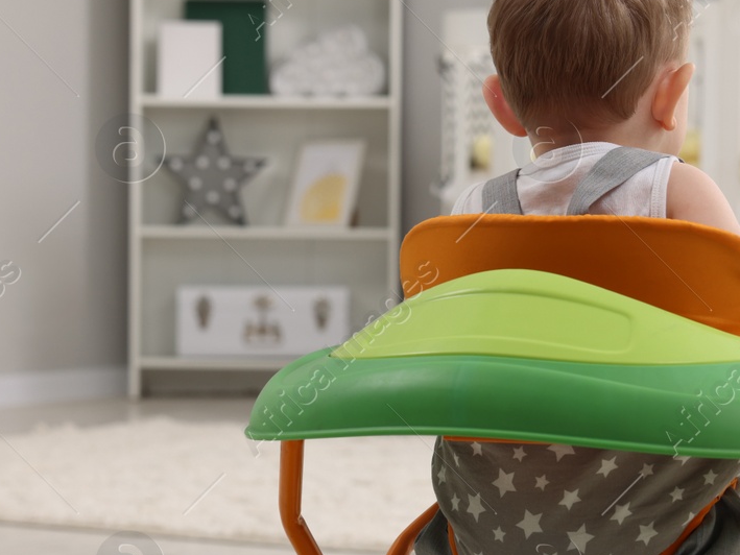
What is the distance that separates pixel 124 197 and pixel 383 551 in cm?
290

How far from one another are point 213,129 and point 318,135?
307 mm

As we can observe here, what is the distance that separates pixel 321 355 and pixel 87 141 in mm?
4025

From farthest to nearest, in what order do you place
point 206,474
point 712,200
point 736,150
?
point 736,150
point 206,474
point 712,200

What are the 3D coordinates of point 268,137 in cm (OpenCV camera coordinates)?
(-29, -40, 505)

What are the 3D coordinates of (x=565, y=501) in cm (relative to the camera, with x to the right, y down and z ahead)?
(11, 13, 101)

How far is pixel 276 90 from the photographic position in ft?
16.1

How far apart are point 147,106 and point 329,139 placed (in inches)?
20.4

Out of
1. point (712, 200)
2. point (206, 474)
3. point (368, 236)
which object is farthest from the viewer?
point (368, 236)

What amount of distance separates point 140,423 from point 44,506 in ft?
4.02

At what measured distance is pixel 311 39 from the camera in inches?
196

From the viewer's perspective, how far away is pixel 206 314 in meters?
4.88

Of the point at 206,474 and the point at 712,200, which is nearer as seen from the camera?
the point at 712,200

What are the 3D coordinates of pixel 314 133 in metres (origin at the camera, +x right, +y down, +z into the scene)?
(-0.16, -0.41, 5.04)

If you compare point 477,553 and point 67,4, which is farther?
point 67,4

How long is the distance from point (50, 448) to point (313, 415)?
8.53ft

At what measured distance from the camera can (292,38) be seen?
499cm

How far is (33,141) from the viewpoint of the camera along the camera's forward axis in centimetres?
473

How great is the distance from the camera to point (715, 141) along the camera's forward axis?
371 cm

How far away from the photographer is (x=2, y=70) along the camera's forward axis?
462 cm

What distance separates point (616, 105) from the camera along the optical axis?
41.2 inches

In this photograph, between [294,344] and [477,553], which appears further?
[294,344]

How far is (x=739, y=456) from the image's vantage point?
837mm
